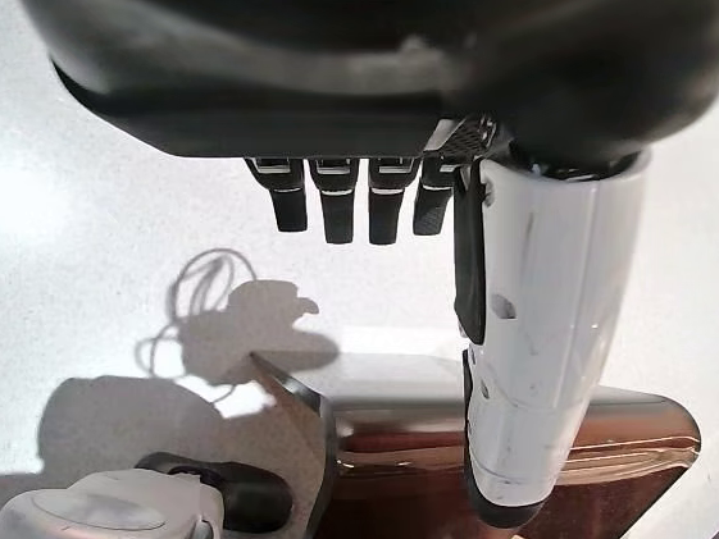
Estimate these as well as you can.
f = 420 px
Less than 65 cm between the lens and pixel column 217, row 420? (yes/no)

Yes.

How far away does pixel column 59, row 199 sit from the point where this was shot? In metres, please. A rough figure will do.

Somewhere near 0.50 m.

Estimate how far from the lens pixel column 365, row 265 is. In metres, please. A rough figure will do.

I'd estimate 0.61 m.

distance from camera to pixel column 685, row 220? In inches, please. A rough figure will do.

The depth is 37 in.

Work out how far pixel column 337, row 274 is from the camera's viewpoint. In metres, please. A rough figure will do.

0.60 m or so.

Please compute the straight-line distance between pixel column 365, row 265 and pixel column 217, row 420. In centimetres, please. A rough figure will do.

I'd say 28 cm.

